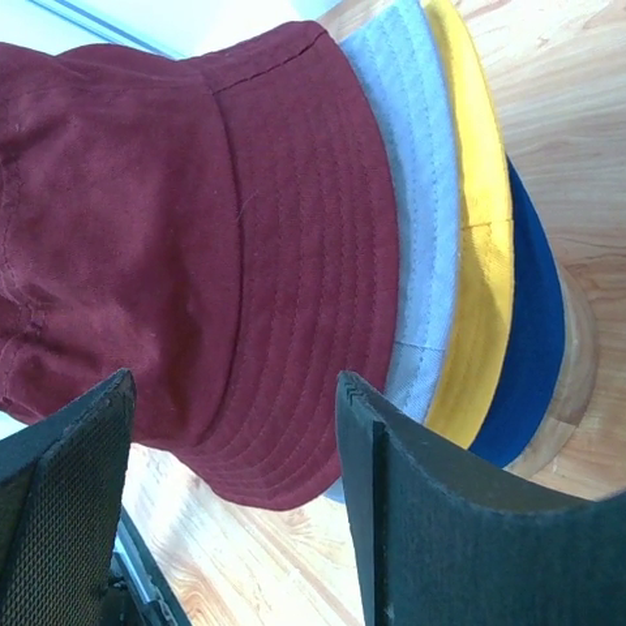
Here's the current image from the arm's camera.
Which way should the camera pan to bring the wooden stand @ (x=574, y=391) to the centre of the view, right or left?
(A) left
(B) right
B
When the gripper slides sideways to push the navy brim, which side of the gripper trails, right or left, from the camera's view?
(A) right
(B) left
B
After spinning the image half a turn, is the wooden stand @ (x=574, y=391) on the left-hand side?
(A) yes
(B) no
A
As the wrist camera sees it, which direction, right or left, brings the gripper toward contact with the navy brim?
(A) left
(B) right
B
